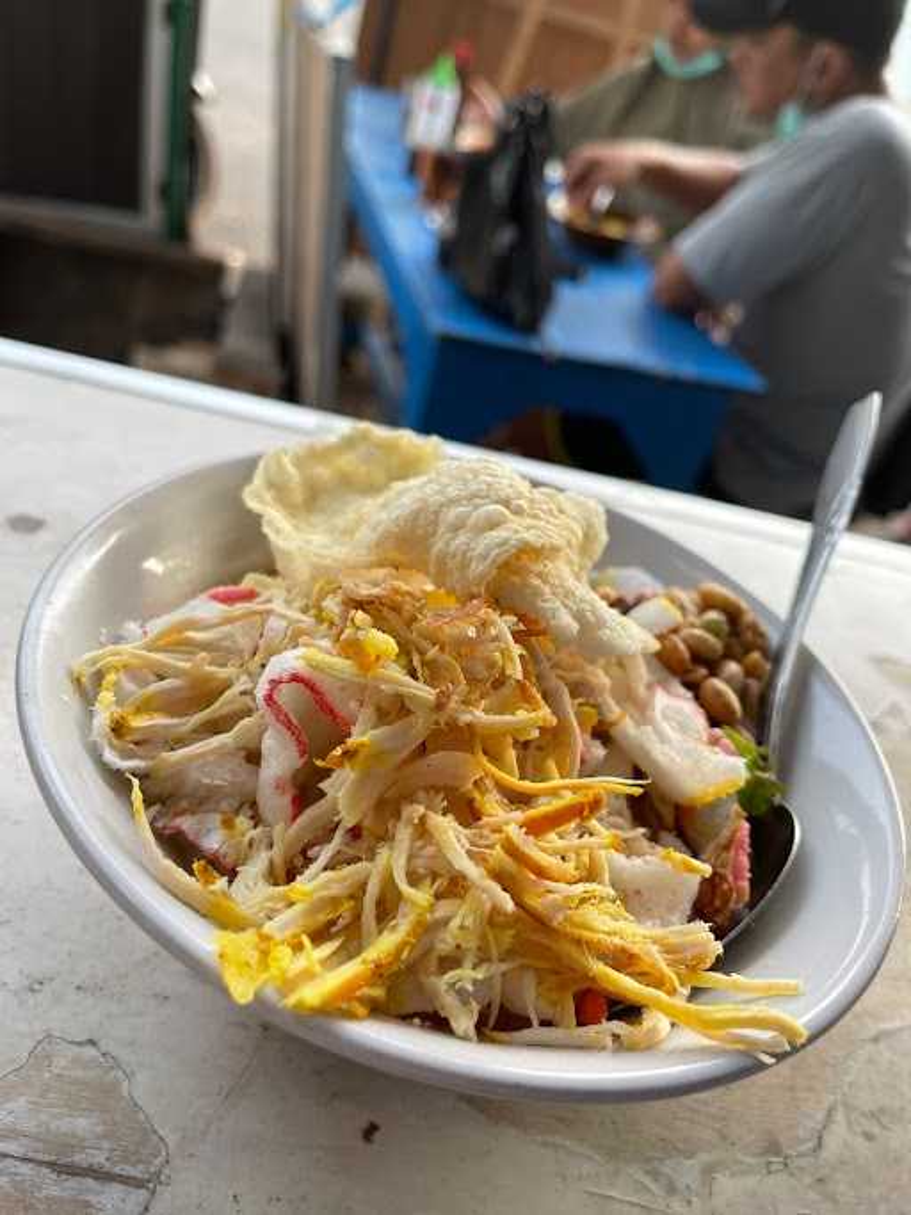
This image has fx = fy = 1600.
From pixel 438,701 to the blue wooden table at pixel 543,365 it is 1.0 m.
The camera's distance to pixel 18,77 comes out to 2.7 m.
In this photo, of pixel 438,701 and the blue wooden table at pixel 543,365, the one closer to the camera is pixel 438,701.
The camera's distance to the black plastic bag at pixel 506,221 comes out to 2.0 m.
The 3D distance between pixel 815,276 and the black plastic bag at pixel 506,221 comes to 0.4 m.
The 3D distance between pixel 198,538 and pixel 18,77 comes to 1.8 m.
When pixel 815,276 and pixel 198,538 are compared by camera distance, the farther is pixel 815,276.
